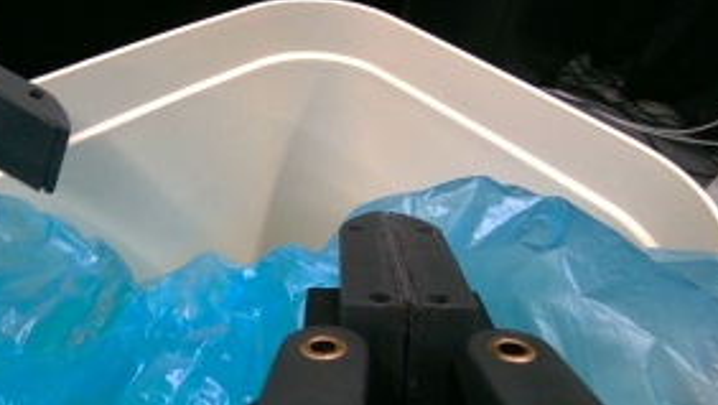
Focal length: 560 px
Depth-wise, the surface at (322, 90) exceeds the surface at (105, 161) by 0.05 meters.
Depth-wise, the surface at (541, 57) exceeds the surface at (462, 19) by 0.24 meters.
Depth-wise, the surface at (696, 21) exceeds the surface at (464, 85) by 1.51 meters.
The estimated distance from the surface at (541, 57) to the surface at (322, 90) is 1.67 meters.
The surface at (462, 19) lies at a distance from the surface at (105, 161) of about 1.46 meters.
